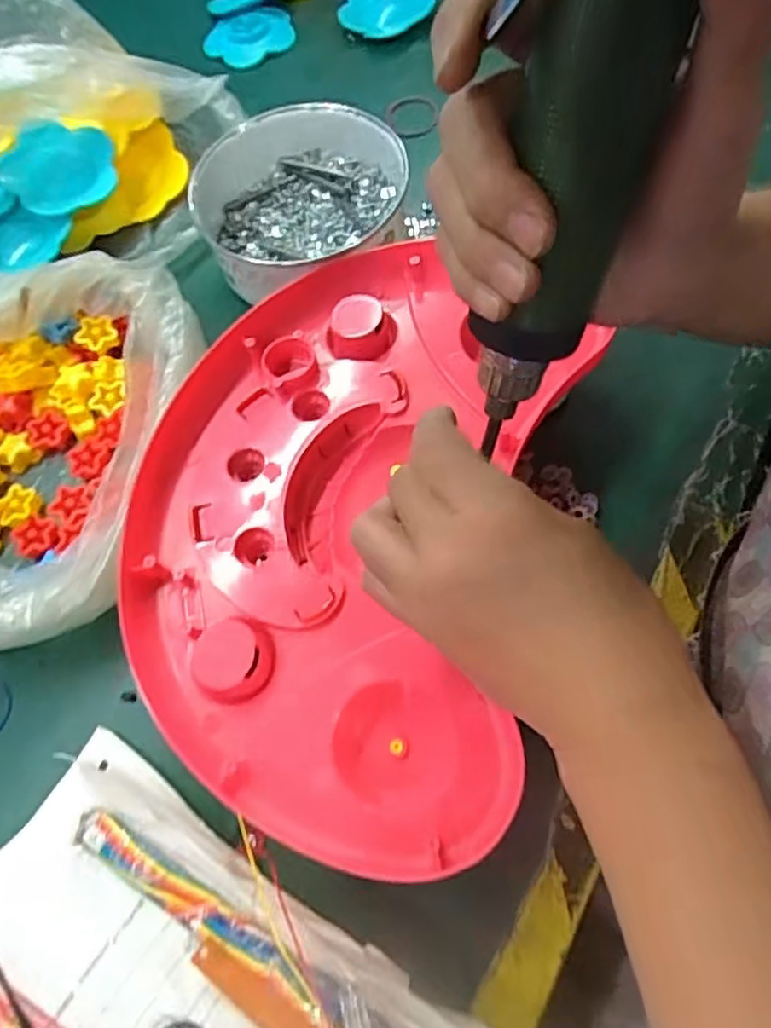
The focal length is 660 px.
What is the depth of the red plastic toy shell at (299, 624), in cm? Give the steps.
Opposite edges: (319, 265), (391, 883)
True size ≈ 33.8 cm
Size in the image = √((391 − 319)² + (883 − 265)²) = 622 px
Depth = focal length × true size ÷ size in the image = 660 × 33.8 ÷ 622 = 35.9 cm
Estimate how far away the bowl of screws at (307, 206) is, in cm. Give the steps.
Opposite edges: (203, 237), (401, 138)
True size ≈ 15.1 cm
Size in the image = √((401 − 203)² + (237 − 138)²) = 221 px
Depth = focal length × true size ÷ size in the image = 660 × 15.1 ÷ 221 = 45.1 cm
